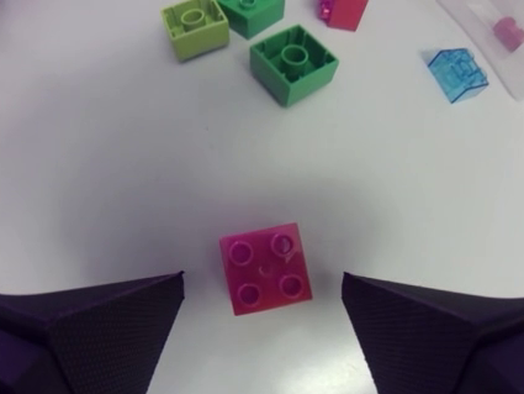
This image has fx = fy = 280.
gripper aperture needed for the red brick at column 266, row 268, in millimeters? Roughly 32 mm
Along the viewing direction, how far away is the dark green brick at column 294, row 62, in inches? Roughly 5.1 in
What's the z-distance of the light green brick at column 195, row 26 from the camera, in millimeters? Roughly 127 mm
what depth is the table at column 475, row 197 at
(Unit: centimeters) Roughly 13.6 cm
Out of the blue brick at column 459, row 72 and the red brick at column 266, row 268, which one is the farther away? The blue brick
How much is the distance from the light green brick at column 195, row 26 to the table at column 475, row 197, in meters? Roughly 0.190 m
